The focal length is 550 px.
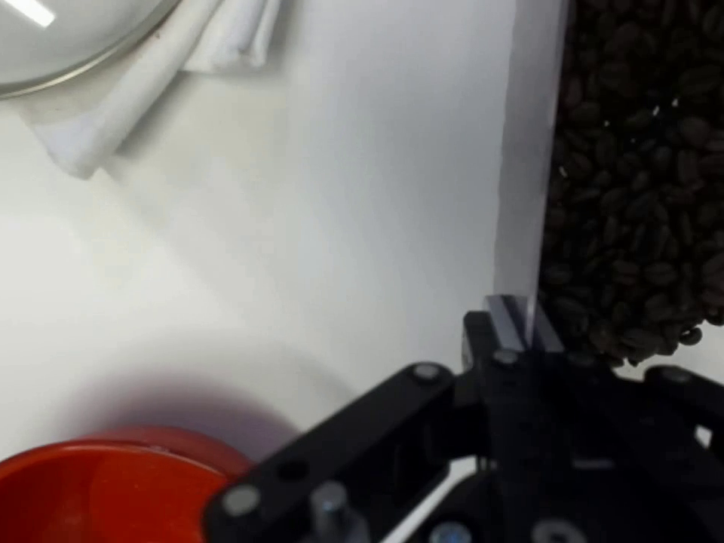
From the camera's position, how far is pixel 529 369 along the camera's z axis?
0.404 ft

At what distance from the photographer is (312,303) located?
262 mm

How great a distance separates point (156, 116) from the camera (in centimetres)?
23.0

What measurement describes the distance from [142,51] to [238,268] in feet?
0.314

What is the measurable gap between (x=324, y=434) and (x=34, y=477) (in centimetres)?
19.9

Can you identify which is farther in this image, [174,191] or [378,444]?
[174,191]

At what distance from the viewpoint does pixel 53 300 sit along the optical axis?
10.50 inches

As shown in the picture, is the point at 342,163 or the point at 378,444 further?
the point at 342,163

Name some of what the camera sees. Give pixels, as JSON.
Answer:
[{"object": "box", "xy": [526, 173]}]

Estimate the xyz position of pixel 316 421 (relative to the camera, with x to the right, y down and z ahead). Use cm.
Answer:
(-2.3, 7.8, 28.8)

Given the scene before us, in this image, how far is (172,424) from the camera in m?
0.291

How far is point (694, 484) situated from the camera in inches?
3.18

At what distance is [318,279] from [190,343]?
71 millimetres

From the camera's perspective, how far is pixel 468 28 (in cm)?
21.3

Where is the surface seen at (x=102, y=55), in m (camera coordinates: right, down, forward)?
(-0.092, -0.077, 0.206)

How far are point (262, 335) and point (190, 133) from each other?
9.7cm

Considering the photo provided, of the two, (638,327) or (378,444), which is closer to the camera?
(378,444)

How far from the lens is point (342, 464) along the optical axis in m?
0.093
